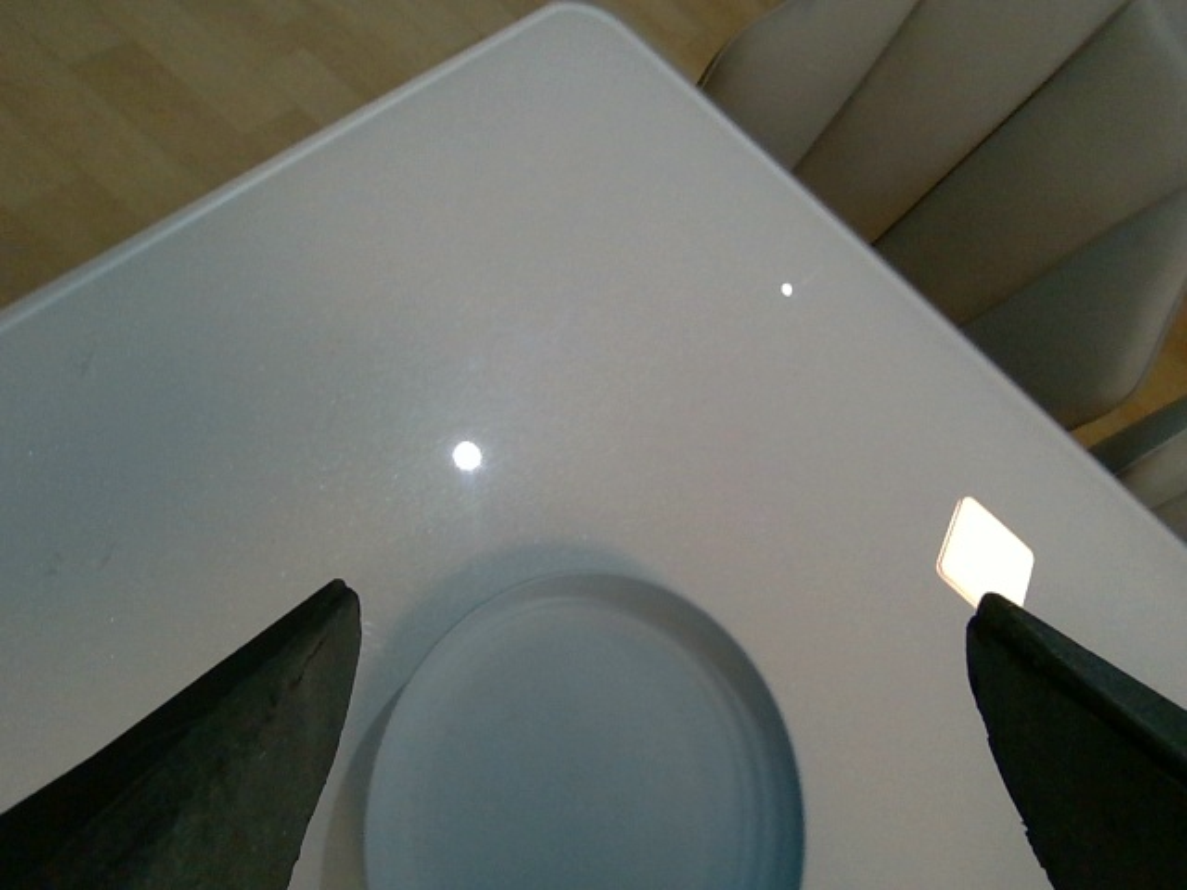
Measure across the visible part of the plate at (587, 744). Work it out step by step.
True span ≈ 19.1 cm
Edges: (373, 732), (785, 732)
Apparent span = 785 - 373 = 412 px
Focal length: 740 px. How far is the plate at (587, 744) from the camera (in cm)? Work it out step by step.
Distance = focal length · true span / apparent span = 740 · 19.1 / 412 = 34.3 cm
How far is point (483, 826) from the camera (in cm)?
30.5
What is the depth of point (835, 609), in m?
0.433
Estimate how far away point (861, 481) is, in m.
0.491
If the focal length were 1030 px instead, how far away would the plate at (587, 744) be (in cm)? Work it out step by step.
Distance = focal length · true span / apparent span = 1030 · 19.1 / 412 = 47.8 cm
